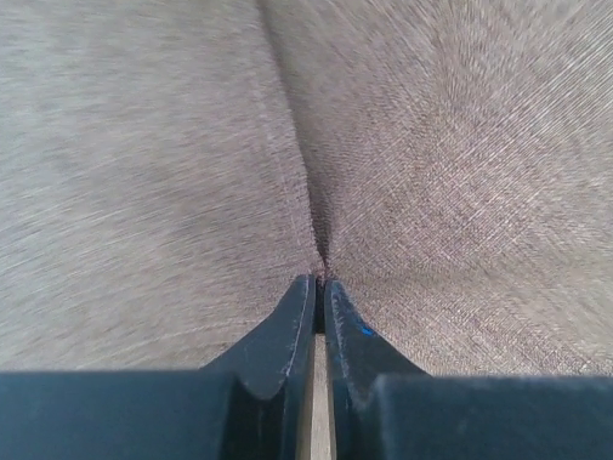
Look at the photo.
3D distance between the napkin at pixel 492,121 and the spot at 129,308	14 cm
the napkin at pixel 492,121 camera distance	14 cm
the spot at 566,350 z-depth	16 cm
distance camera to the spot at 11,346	19 cm
